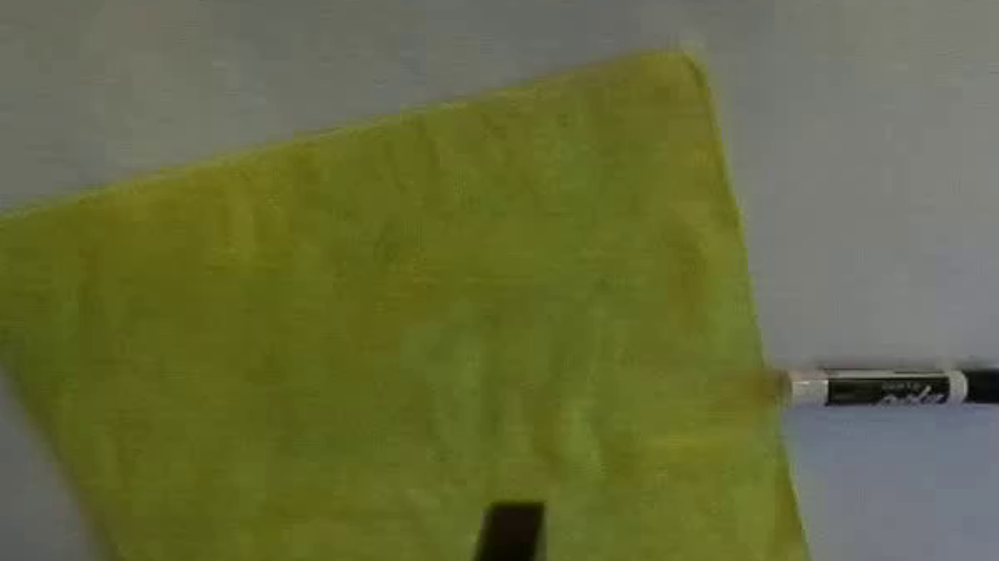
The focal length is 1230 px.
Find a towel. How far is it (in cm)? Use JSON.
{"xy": [405, 387], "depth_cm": 56.5}
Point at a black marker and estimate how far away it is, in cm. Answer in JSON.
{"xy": [901, 387], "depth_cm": 60.1}
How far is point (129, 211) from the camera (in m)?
0.504
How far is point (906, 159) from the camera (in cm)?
55.9
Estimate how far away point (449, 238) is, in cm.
53.5
